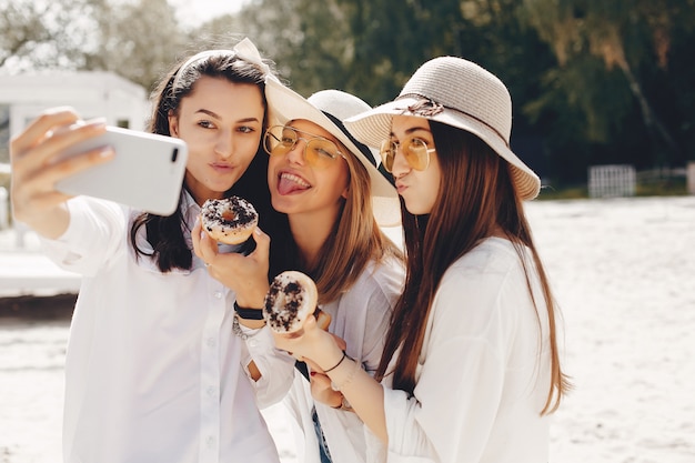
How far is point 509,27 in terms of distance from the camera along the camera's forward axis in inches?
1543

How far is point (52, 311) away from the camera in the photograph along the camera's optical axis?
32.8 feet

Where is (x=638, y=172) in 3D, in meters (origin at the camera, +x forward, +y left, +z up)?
(34.78, -14.18, 2.86)

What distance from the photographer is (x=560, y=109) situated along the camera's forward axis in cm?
3612

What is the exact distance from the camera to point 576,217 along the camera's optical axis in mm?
20469

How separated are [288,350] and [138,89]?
11.1 meters

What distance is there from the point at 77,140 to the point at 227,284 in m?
0.89

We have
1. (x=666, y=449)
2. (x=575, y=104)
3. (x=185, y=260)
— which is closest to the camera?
(x=185, y=260)

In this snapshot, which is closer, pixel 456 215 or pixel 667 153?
pixel 456 215

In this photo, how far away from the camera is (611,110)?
32.5m

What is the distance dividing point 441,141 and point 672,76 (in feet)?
118

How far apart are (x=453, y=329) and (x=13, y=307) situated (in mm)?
9731

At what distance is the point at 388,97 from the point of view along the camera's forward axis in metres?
37.5

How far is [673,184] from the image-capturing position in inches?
1190

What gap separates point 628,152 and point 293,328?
3759 centimetres

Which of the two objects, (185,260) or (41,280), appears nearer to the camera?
(185,260)

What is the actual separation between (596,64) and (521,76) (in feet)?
25.3

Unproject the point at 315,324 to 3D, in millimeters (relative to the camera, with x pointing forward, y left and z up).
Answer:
(2223, 98, -290)

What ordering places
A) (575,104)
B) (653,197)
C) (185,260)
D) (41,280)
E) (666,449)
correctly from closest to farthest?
(185,260), (666,449), (41,280), (653,197), (575,104)

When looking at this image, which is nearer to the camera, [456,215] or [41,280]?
[456,215]

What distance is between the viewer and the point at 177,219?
7.82 feet

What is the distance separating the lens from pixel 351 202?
3.00m

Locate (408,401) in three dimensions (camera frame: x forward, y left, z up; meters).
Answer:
(2.21, -0.19, -0.53)
